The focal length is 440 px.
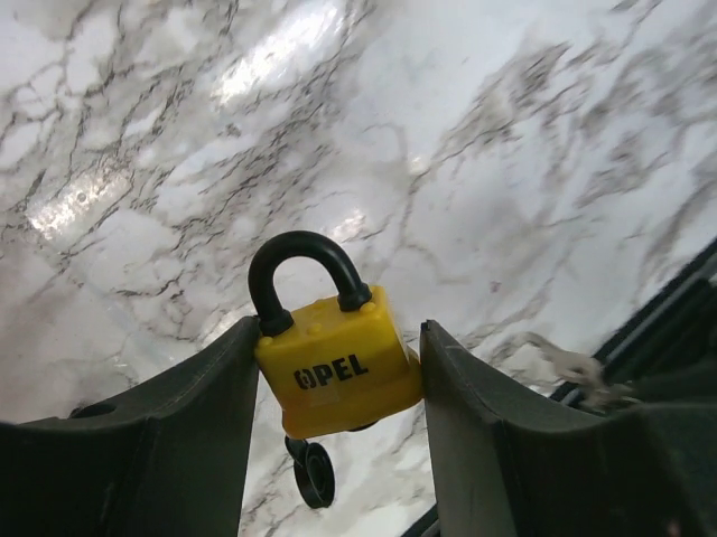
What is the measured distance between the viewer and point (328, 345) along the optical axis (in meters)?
0.128

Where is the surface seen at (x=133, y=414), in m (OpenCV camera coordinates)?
(-0.038, 0.023, 0.072)

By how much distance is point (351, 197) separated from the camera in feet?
0.775

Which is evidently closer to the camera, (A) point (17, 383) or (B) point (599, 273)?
(A) point (17, 383)

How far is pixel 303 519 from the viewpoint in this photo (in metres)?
0.271

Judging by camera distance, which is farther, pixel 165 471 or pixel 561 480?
pixel 165 471

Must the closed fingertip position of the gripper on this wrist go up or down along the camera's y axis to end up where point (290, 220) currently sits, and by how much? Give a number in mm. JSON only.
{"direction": "up", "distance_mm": 46}

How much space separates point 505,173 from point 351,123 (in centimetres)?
10.4

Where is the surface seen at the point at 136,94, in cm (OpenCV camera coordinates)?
(-9.8, -7.8, 19.0)

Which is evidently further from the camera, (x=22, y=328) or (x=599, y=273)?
(x=599, y=273)

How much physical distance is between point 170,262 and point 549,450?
0.200 m

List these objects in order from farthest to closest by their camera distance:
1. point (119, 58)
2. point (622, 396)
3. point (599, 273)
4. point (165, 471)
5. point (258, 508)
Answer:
point (599, 273) → point (258, 508) → point (119, 58) → point (622, 396) → point (165, 471)

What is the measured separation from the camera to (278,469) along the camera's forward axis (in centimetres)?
25.7

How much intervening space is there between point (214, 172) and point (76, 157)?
0.057 metres

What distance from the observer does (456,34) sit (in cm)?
23.7

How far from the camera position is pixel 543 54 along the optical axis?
0.854 ft

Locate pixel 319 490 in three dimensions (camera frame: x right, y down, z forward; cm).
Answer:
(-1.5, 8.0, 16.2)

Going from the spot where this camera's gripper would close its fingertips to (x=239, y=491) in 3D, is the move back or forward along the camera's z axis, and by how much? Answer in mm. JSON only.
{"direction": "back", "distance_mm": 35}

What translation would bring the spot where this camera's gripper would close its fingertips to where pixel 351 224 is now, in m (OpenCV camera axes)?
(0.001, -0.046, 0.091)

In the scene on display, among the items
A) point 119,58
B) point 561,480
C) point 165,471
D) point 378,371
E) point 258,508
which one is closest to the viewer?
point 561,480

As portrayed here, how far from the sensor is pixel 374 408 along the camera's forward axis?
5.33 inches

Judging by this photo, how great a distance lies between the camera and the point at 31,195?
18.4 cm

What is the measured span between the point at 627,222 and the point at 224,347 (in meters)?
0.312

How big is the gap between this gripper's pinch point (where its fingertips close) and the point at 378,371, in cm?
2.3

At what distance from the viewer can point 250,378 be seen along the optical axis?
12.6 centimetres

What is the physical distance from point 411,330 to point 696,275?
0.870 ft

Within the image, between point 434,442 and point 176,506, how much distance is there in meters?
0.066
